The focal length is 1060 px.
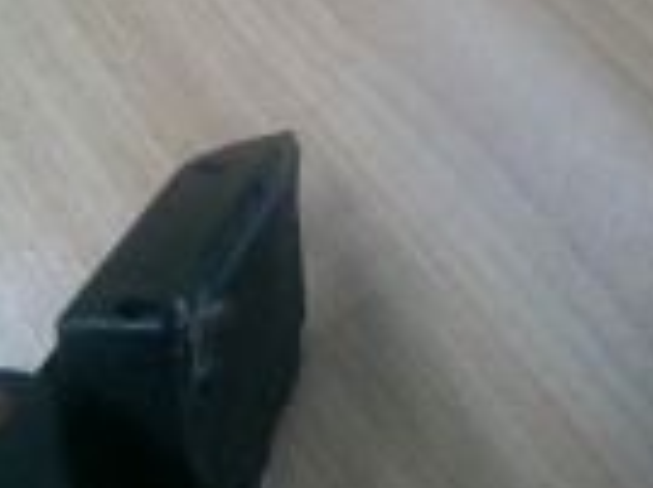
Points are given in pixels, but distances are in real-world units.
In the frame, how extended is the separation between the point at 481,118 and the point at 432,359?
30 mm

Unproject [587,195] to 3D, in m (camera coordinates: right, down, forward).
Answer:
(0.029, -0.005, 0.115)

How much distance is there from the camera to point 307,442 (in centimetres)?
10.7

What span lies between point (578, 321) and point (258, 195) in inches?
1.61

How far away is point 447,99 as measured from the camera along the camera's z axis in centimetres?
12.3

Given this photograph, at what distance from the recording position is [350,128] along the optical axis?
12.2cm

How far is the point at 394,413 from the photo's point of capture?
0.352 ft

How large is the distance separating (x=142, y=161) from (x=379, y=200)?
2.8 centimetres

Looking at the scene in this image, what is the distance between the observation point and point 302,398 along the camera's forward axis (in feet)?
0.36

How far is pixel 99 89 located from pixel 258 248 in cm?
5.4

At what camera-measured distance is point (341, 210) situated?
0.12 metres

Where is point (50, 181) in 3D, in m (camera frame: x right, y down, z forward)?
(-0.031, -0.007, 0.124)

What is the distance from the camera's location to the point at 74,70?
0.13 meters

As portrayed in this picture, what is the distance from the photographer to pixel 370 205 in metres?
0.12

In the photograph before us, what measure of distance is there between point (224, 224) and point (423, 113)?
4.8 centimetres

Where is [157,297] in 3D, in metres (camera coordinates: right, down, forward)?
(-0.011, 0.003, 0.070)

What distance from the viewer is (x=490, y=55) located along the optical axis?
124 millimetres

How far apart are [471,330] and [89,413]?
0.05 meters
